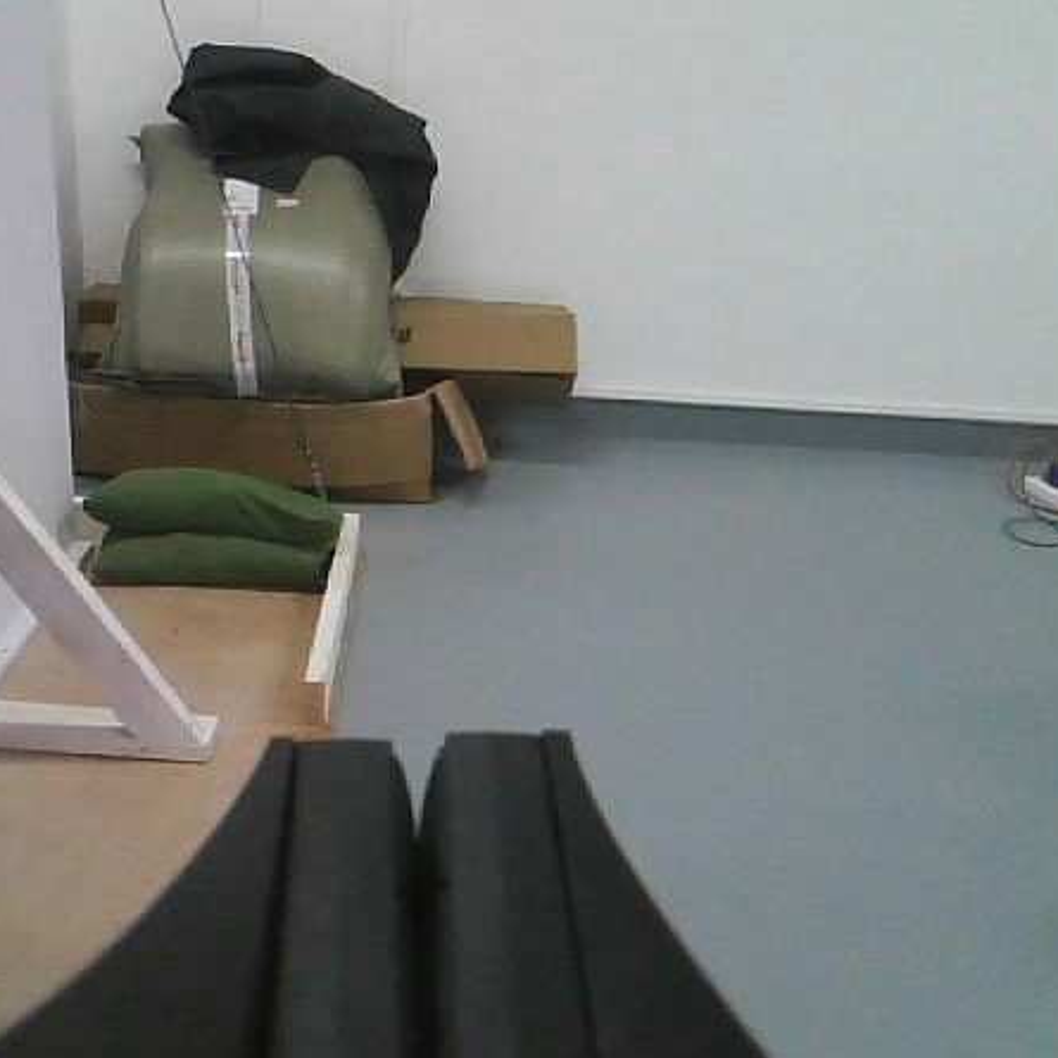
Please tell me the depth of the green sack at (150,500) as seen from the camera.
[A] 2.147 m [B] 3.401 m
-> [A] 2.147 m
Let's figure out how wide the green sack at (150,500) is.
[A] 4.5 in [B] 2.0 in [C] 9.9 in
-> [A] 4.5 in
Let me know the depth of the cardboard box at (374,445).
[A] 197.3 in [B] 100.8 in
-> [B] 100.8 in
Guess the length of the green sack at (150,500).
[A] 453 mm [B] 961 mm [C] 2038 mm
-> [A] 453 mm
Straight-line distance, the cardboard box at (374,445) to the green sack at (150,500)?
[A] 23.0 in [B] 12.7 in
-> [A] 23.0 in
